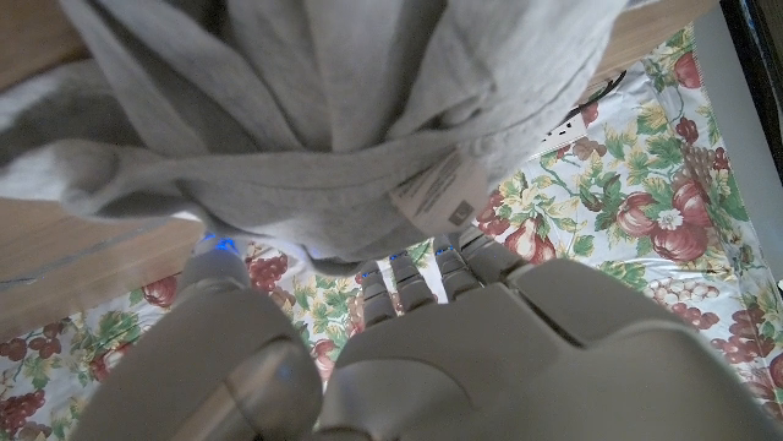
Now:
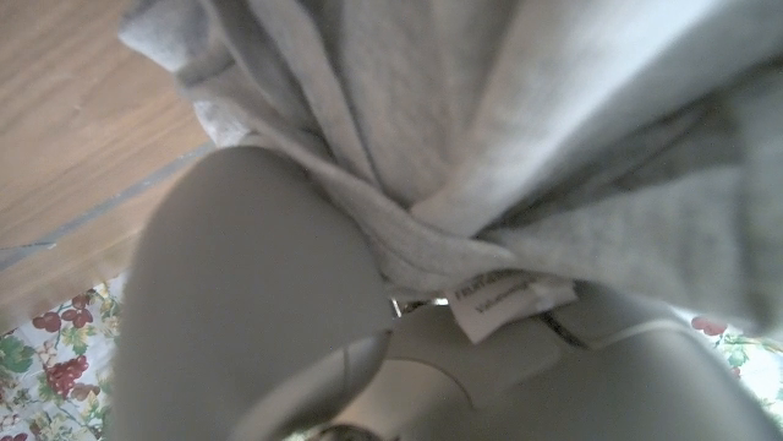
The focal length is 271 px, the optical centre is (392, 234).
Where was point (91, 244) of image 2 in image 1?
[75, 278]
